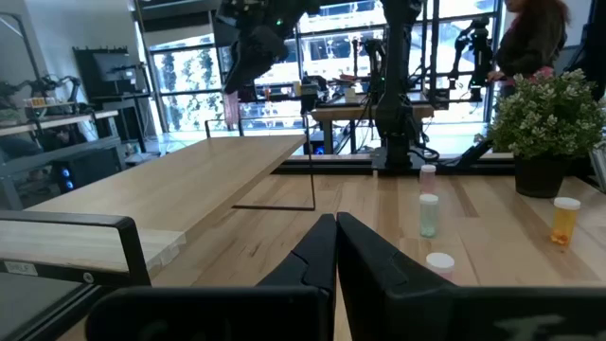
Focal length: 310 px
Camera distance of the small orange bottle near 566,205? Roughly is fine. Write numbers in words. -> forty centimetres
Could you work out how far sideways the hand must move to line up with the small orange bottle near 566,205? Roughly is fine. Write numbers in words. -> right thirty-three centimetres
